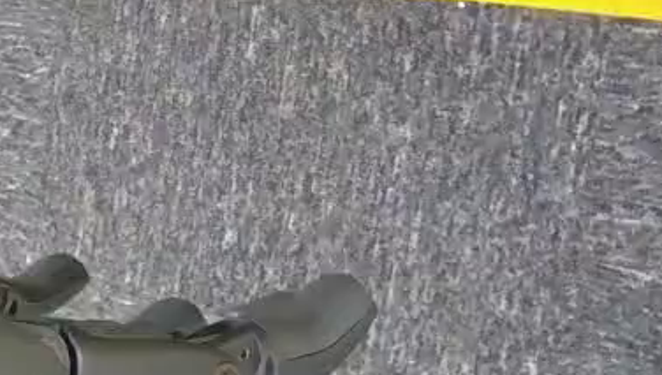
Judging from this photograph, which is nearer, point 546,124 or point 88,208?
point 546,124

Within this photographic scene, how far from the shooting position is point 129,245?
27.84 inches

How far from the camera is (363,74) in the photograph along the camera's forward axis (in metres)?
0.621

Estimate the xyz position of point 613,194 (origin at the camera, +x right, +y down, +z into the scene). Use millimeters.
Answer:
(190, 3, 580)

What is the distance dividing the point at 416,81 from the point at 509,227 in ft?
0.418

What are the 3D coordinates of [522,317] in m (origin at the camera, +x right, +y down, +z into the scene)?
(0.134, 0.093, 0.609)

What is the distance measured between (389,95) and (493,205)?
11.1 cm

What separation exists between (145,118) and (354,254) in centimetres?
22.4

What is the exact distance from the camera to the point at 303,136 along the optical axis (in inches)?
25.28

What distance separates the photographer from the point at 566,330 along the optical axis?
0.602 meters

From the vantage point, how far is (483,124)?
599mm

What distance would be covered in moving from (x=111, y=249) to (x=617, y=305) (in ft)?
1.378

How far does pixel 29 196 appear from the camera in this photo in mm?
737

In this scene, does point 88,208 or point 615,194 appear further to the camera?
point 88,208

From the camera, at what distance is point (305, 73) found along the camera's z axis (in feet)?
2.085

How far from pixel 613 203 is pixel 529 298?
90mm

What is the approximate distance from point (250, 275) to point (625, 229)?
288mm

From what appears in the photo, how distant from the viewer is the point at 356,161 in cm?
63.2

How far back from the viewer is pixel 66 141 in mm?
715

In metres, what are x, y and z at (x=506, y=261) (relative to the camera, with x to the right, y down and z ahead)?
(0.124, 0.053, 0.608)
